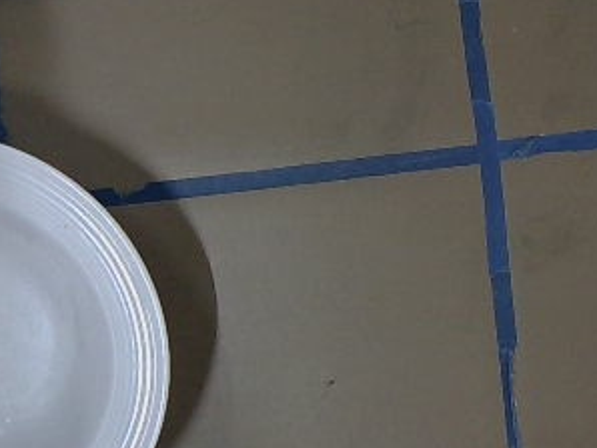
depth at point (559,327)	474 mm
straight-line distance point (517,161) to point (237,345)	174 mm
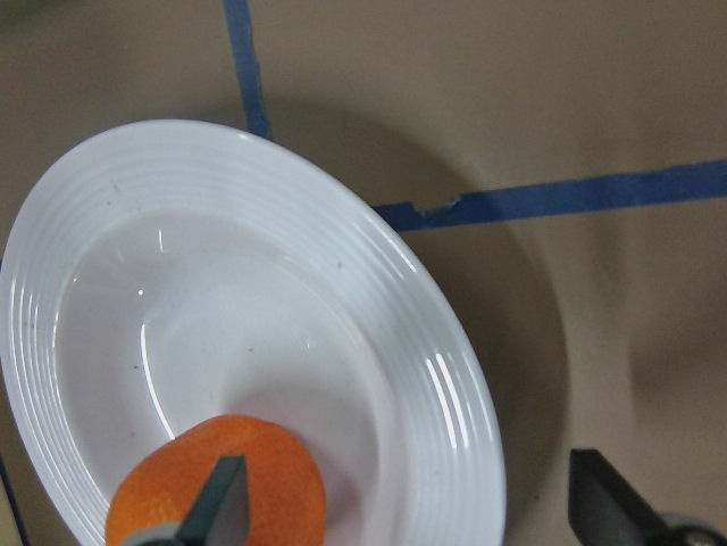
depth at point (611,323)	158 mm
straight-line distance point (236,361) to point (317,192)	93 mm
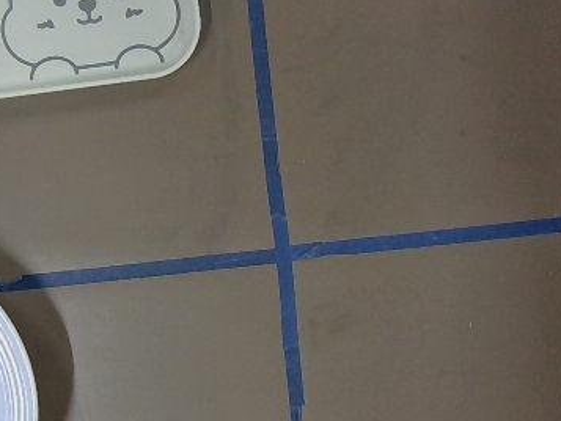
depth at point (55,313)	478 mm
straight-line distance point (264,63) to point (412,184)	124 mm
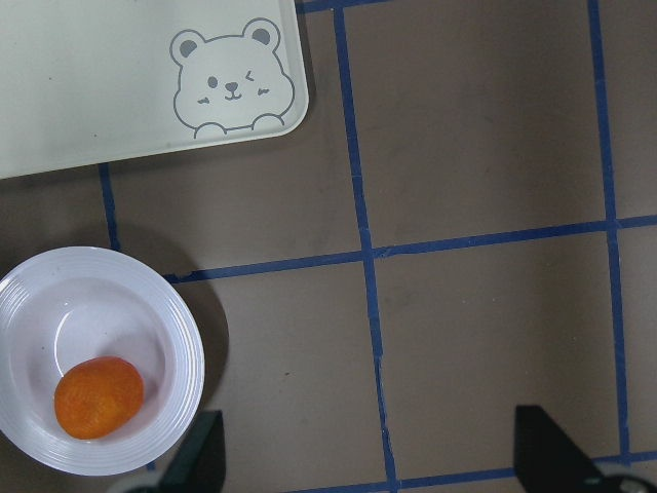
depth at point (278,381)	485 mm
straight-line distance point (497,214) to point (278,381)	274 mm
